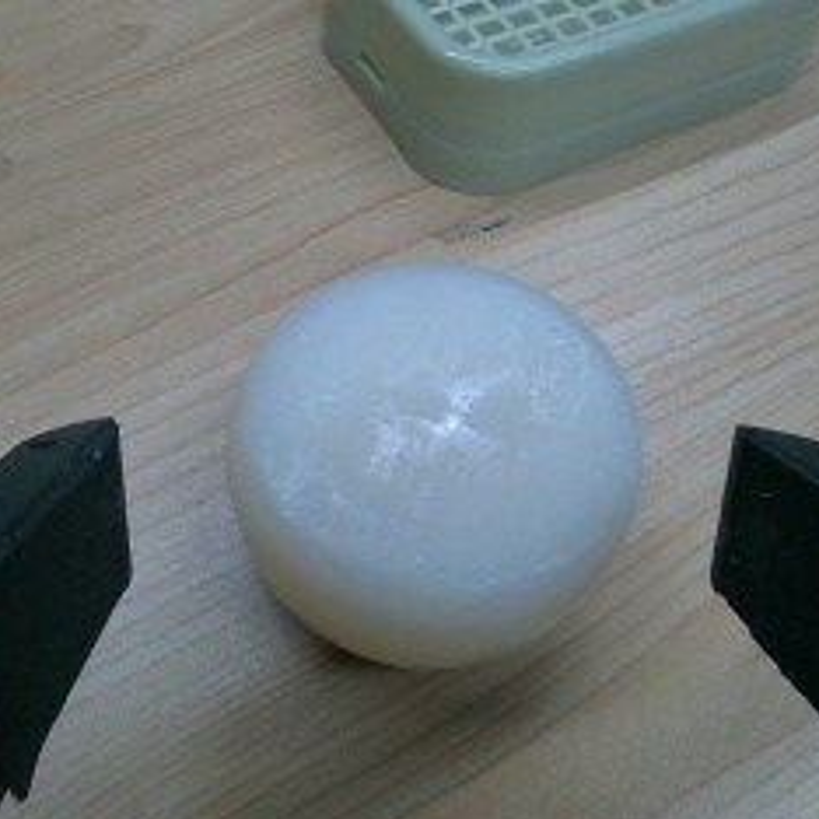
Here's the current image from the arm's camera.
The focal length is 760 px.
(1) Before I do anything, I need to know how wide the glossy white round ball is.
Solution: 0.061 m.
